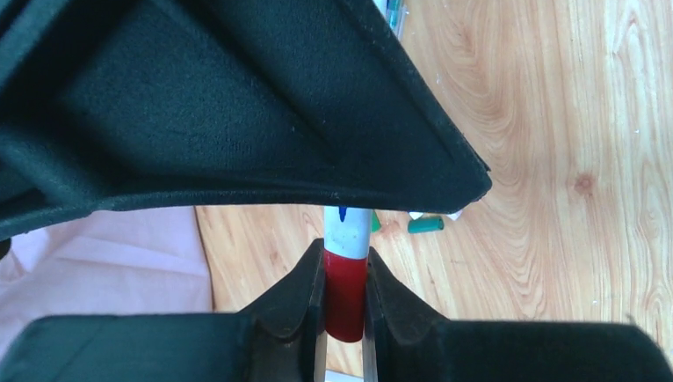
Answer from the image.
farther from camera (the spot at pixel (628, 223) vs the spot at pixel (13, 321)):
The spot at pixel (13, 321).
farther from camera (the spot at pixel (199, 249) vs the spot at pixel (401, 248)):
The spot at pixel (199, 249).
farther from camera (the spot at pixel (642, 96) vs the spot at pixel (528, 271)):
The spot at pixel (528, 271).
